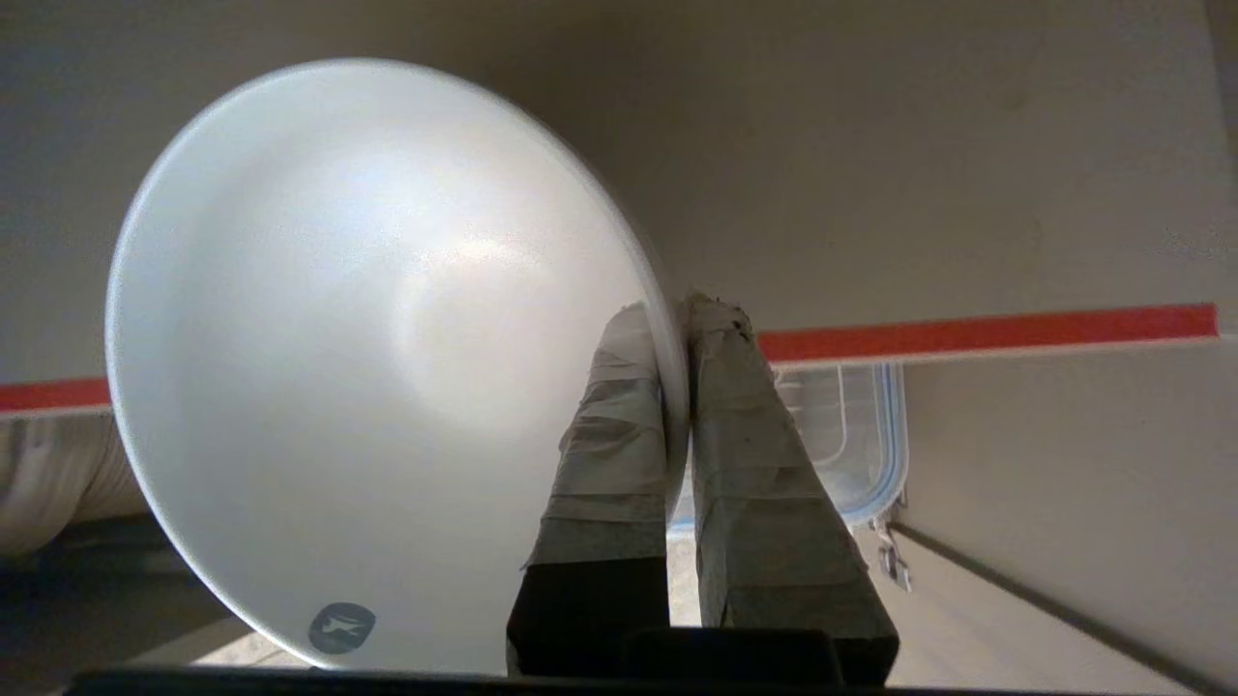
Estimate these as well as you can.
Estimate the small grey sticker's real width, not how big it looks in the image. ~0.012 m
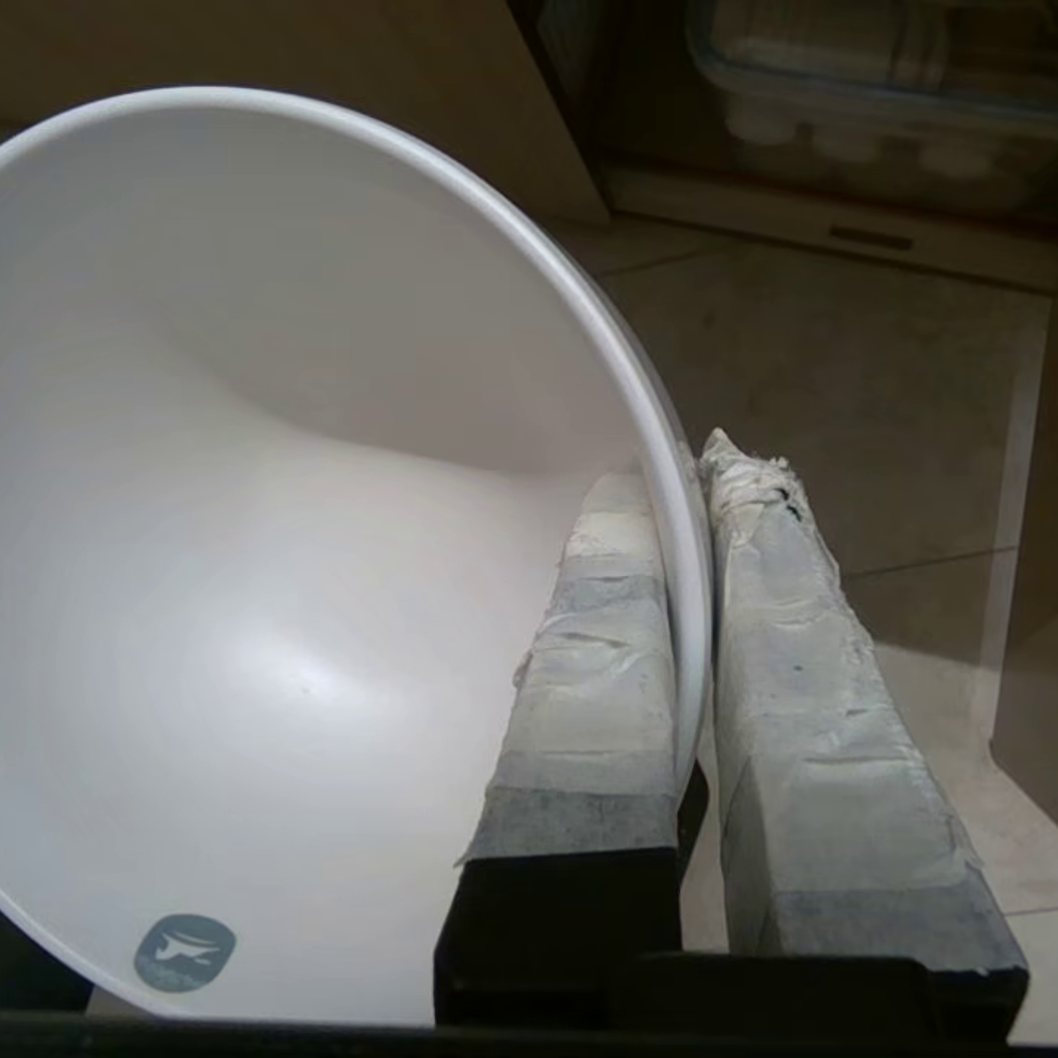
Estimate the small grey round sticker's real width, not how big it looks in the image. ~0.011 m
